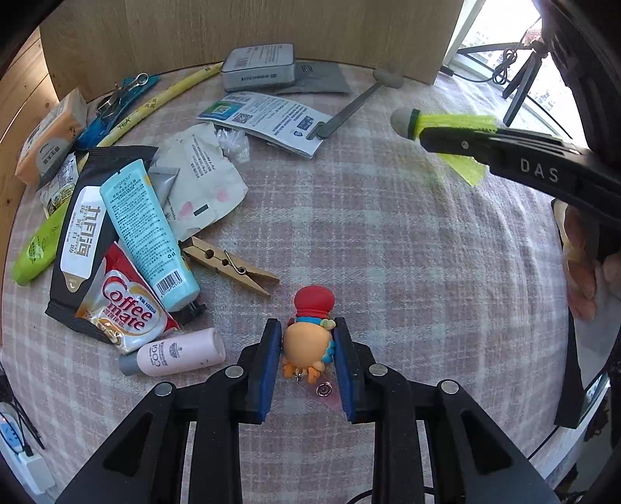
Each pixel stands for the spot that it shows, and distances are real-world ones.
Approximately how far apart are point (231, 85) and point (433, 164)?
0.601 ft

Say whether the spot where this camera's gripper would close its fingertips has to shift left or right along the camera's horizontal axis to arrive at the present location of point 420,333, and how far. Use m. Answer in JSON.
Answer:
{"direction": "right", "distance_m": 0.070}

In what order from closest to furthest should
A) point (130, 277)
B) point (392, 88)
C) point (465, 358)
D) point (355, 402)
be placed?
point (355, 402)
point (130, 277)
point (465, 358)
point (392, 88)

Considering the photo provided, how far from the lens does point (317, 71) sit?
0.576 ft

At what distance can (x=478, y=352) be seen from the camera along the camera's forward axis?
0.422ft

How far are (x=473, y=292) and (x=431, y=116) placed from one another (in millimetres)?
126

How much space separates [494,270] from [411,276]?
0.085 metres

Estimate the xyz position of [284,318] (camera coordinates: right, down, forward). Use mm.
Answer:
(-12, 30, 125)

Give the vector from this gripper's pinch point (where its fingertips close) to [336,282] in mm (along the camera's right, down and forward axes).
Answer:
(17, -24, 2)

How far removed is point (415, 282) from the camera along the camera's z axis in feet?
0.450

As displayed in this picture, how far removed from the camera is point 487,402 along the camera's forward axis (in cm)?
12.0

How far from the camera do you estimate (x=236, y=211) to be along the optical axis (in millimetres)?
137

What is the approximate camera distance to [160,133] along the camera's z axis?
14.9 cm

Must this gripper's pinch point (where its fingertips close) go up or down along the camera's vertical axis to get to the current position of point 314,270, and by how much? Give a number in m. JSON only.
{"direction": "up", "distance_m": 0.030}

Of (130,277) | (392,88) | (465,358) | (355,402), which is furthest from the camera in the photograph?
(392,88)

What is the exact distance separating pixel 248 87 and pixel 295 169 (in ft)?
0.327

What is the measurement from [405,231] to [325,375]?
10.1cm

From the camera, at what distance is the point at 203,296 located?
12.3 centimetres

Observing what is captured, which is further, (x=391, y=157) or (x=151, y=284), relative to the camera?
(x=391, y=157)

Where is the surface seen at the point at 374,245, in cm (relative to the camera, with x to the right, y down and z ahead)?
(4.1, -1.0, 14.0)

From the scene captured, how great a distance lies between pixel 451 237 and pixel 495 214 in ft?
0.223

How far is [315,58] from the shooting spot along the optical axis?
0.185m

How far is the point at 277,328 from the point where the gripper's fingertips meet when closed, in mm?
31

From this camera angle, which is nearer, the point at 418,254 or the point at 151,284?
the point at 151,284

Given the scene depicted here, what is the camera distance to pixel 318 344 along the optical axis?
0.326 feet

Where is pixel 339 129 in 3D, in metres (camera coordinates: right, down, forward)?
(0.026, -0.103, 0.162)

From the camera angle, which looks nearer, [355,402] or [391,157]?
[355,402]
